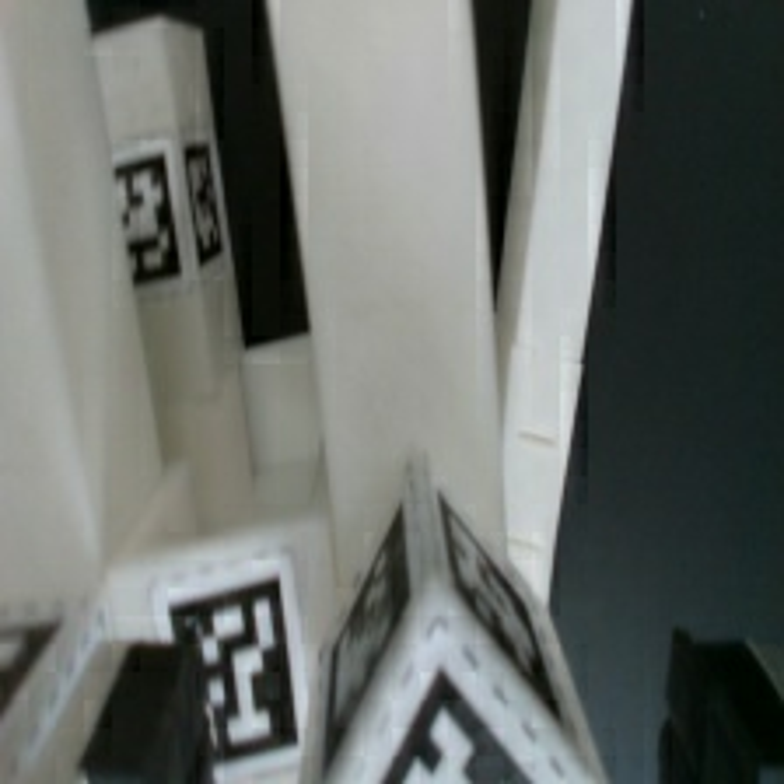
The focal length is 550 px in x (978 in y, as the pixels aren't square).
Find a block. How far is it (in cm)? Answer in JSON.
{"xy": [386, 145], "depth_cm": 8.9}
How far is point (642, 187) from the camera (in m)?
0.189
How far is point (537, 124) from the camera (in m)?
0.161
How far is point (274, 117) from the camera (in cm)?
18.0
